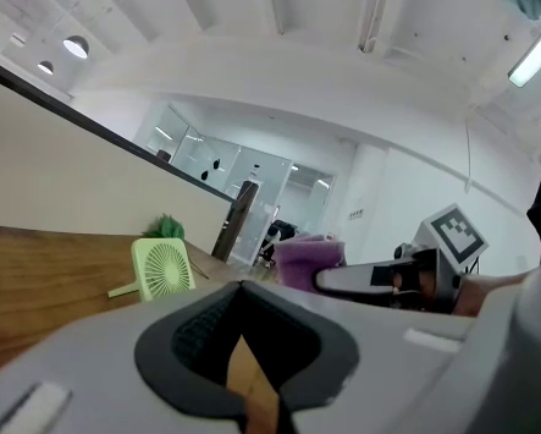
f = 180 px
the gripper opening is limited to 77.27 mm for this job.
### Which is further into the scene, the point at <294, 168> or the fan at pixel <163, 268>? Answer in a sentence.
The point at <294, 168> is deeper.

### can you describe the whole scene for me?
it's a wide, tilted view of a bright indoor space with white walls, a high white ceiling and glass partitions at the back. a small light green fan sits near a wooden surface on the left, and on the right a handheld gripper seems to be holding a purple cloth. the dark jaws of the camera's own gripper are at the bottom, over a pale surface.

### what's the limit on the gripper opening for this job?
the gripper opening is limited to 77.27 mm.

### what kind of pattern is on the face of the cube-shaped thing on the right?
it has a blocky black and white square marker, a bit like a simple qr code.

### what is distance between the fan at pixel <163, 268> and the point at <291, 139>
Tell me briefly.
Estimated: 386 centimeters.

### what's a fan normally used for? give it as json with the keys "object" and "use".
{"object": "fan", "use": "moving air to cool people or a space"}

